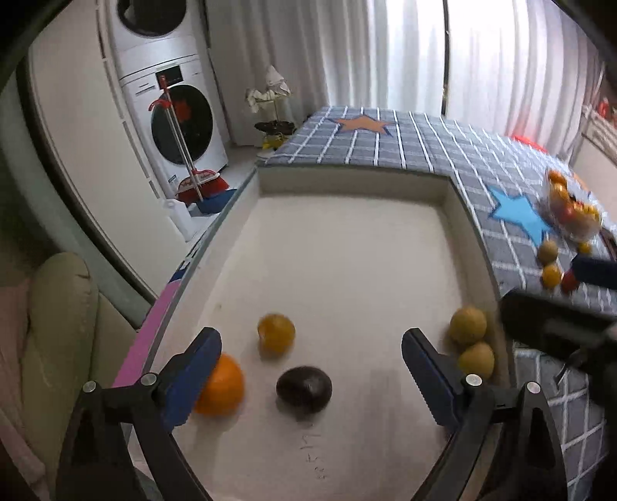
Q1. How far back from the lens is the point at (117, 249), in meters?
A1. 0.614m.

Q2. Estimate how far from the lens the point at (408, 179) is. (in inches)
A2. 8.5in.

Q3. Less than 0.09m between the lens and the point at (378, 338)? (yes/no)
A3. No.

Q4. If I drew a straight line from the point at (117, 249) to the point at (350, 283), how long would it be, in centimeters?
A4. 82.0cm.

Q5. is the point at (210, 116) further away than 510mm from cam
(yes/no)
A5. Yes.

